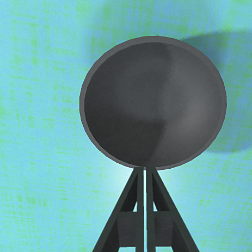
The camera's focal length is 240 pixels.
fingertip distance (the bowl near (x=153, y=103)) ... 9 cm.
